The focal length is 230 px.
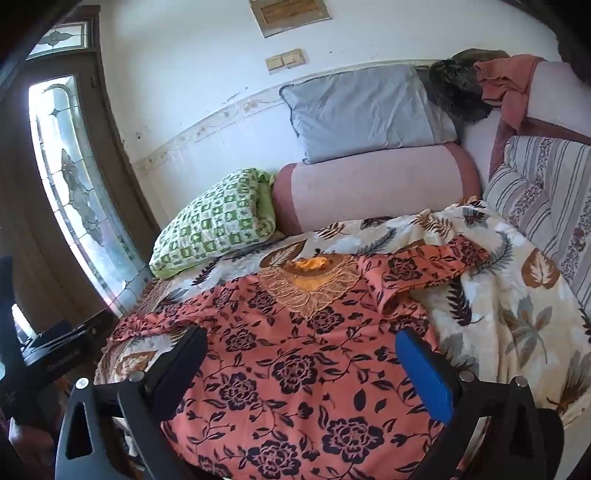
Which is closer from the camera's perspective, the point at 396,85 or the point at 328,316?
the point at 328,316

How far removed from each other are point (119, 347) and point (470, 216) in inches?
45.55

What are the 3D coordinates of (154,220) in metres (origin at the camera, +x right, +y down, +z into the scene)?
(-0.901, -0.253, 1.196)

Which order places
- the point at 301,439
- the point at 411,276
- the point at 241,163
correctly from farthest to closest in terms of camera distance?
the point at 241,163, the point at 411,276, the point at 301,439

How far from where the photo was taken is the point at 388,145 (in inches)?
28.56

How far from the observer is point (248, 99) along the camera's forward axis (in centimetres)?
84.2

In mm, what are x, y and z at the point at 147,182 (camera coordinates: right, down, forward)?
(-949, -490, 1135)

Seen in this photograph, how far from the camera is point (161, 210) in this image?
1250mm

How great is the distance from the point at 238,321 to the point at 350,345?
0.259m

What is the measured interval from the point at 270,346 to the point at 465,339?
0.346m

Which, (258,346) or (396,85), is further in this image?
(396,85)

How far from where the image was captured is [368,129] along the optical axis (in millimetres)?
721

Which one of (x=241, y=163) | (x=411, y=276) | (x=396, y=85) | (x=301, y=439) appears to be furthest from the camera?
(x=241, y=163)

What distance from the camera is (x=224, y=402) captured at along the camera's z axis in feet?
1.032

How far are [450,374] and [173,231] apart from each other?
897 mm

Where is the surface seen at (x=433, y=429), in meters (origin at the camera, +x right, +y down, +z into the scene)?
(0.170, 0.215, 0.191)

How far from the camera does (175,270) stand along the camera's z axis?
2.521 feet

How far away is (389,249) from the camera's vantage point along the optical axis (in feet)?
1.829

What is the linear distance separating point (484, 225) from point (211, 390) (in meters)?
0.779

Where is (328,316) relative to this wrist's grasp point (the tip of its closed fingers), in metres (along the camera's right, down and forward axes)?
(0.056, 0.074, 0.308)

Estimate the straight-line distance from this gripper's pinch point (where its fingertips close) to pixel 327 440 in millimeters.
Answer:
230

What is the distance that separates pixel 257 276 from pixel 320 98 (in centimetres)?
70.9

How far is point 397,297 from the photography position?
392 mm

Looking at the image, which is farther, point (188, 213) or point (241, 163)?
point (241, 163)

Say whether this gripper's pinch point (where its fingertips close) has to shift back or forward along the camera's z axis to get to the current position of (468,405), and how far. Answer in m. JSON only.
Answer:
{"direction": "back", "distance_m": 0.082}

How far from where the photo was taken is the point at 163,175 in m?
1.122

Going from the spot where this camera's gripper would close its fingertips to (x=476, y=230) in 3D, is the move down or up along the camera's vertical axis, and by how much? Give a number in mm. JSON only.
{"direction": "up", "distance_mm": 121}
